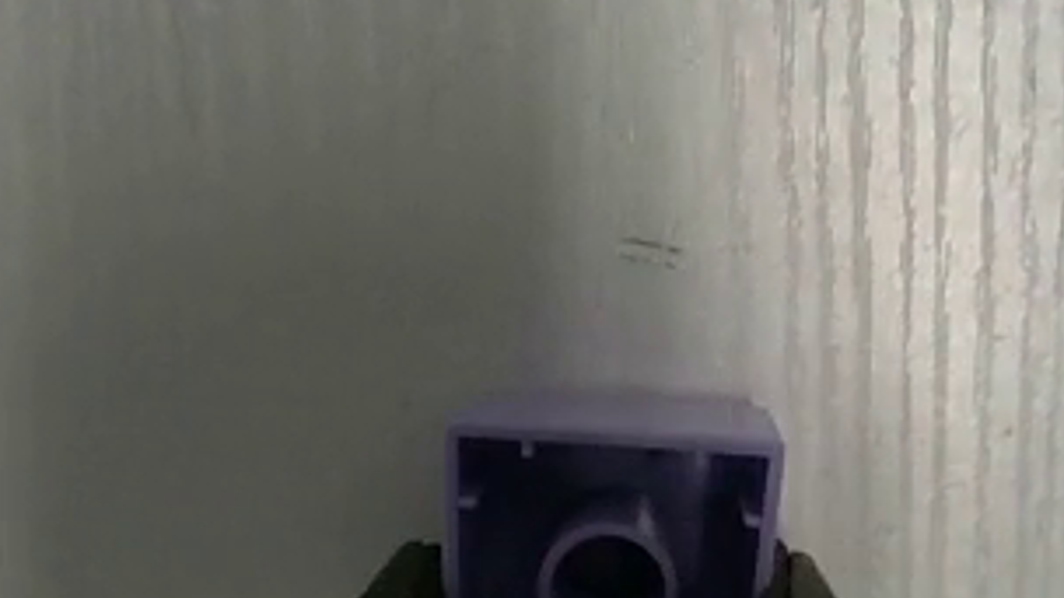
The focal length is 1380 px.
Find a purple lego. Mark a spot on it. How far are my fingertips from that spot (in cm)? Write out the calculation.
Where the fingertips would meet: pixel (618, 582), depth ≈ 14.9 cm
Purple lego: pixel (610, 557), depth ≈ 13.6 cm
Forward = object depth - fingertip depth = 13.6 - 14.9 = -1.3 cm
Right of the fingertips ≈ 0.0 cm
Down from the fingertips ≈ -0.4 cm
Straight-line distance = √(forward² + right² + down²) = √((-1.3)² + 0.0² + (-0.4)²) = 1.4 cm
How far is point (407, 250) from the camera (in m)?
0.144
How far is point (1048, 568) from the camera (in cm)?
15.4
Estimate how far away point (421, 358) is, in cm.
14.7
